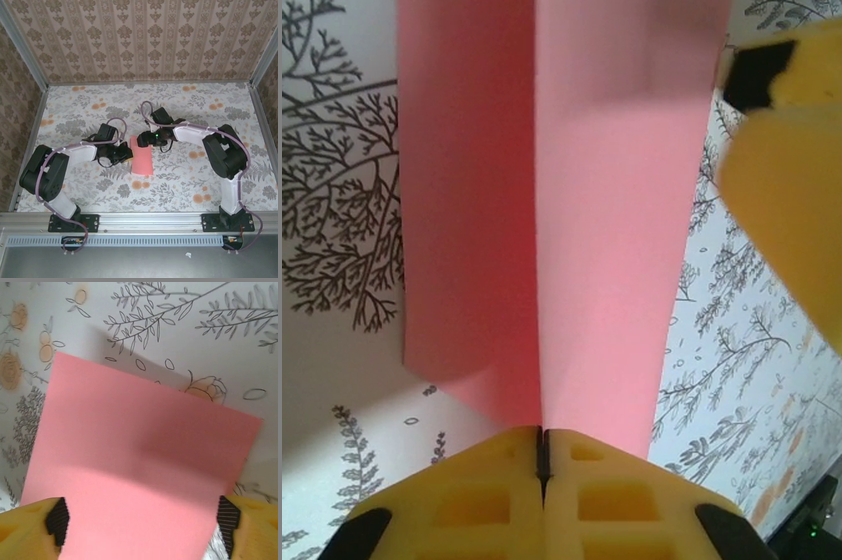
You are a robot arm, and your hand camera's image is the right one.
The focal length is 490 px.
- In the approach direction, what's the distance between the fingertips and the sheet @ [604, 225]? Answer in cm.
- I'd say 5.2 centimetres.
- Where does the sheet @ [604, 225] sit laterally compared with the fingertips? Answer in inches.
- 0.7 inches right or so.
